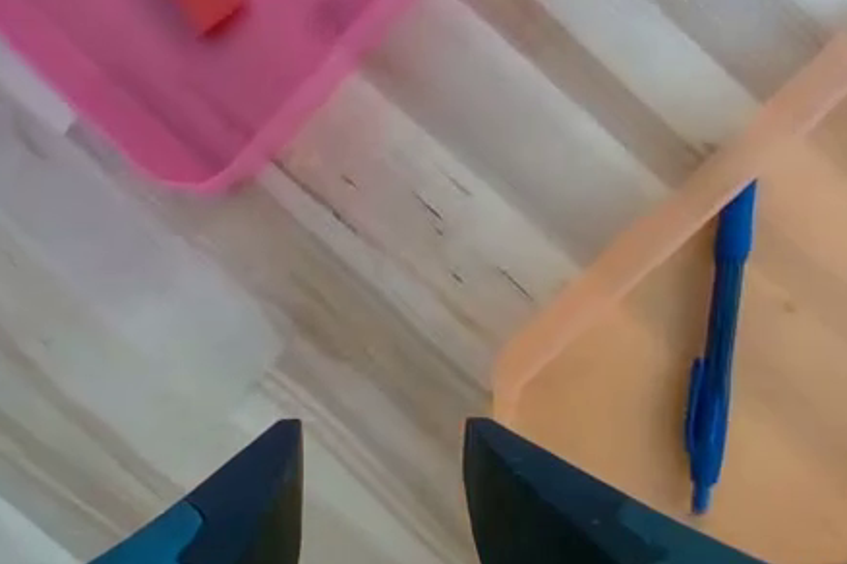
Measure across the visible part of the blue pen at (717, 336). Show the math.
True size ≈ 12.4 cm
Endpoints: (695, 512), (736, 196)
Size in the image = sqrt((736 - 695)^2 + (512 - 196)^2) = 319 px
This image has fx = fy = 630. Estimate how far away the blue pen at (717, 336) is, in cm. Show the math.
Distance = focal length * true size / size in the image = 630 * 12.4 / 319 = 24.5 cm
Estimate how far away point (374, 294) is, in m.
0.247
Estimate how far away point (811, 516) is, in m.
0.250
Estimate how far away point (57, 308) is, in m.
0.251
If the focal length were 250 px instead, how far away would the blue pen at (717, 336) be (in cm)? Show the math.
Distance = focal length * true size / size in the image = 250 * 12.4 / 319 = 9.7 cm
